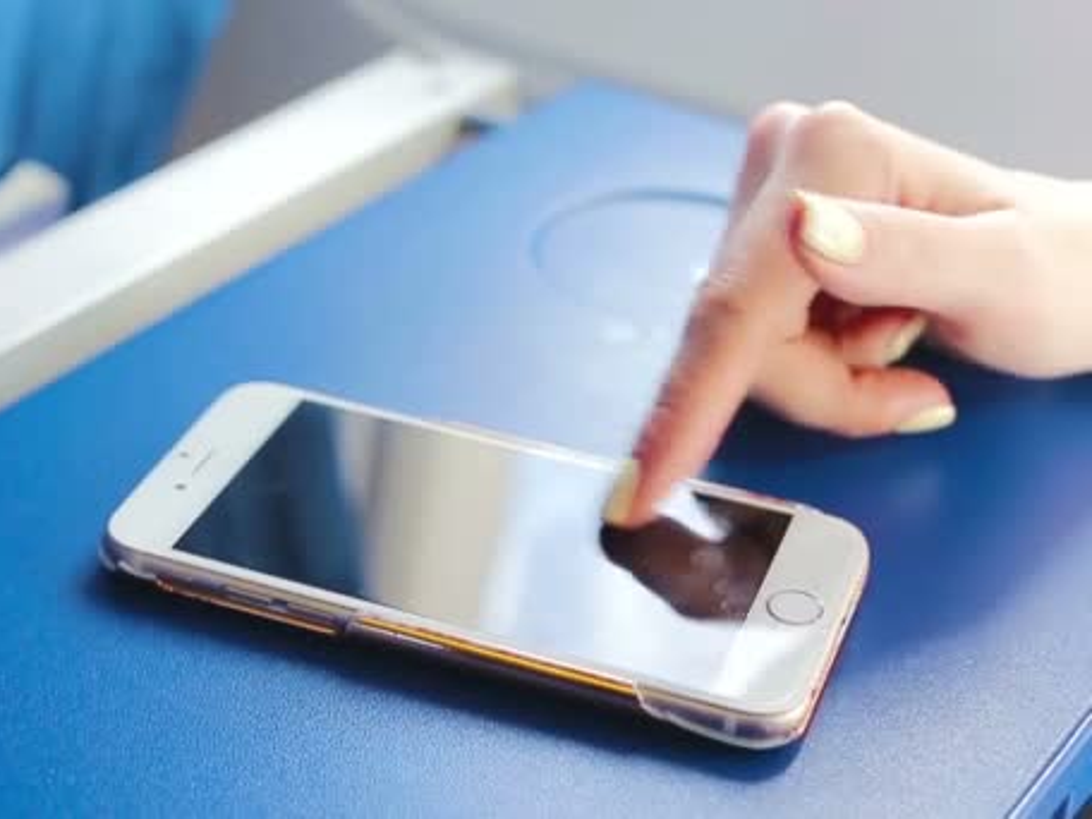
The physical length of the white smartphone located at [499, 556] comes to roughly 130 millimeters.
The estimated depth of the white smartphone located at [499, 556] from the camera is 532 millimeters.
